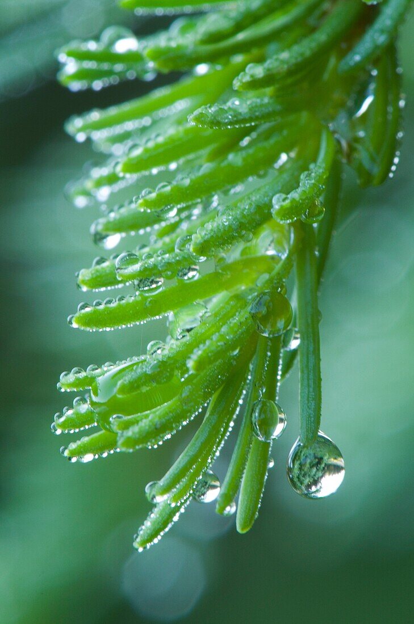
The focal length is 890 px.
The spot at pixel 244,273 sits 48 mm from the camera.
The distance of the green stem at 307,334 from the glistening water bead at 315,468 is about 7 mm.
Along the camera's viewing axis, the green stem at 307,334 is 46 mm out.
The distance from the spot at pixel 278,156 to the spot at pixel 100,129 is 14 mm.
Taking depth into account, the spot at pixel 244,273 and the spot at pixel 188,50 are 14 mm apart.
